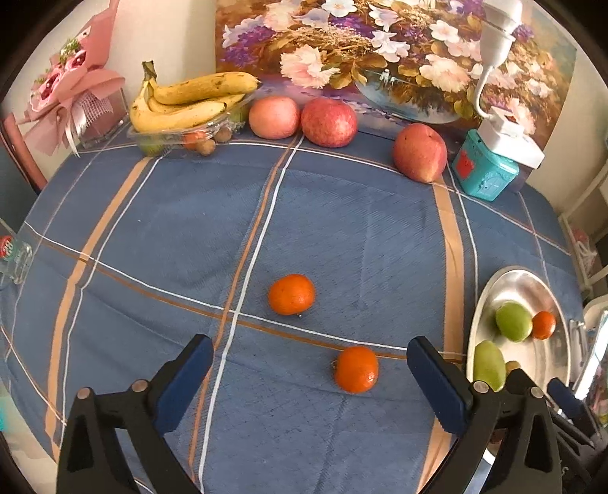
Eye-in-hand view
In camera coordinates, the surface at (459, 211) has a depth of 26cm.
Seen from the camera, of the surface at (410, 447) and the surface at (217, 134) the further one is the surface at (217, 134).
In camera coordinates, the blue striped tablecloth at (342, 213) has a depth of 24cm.
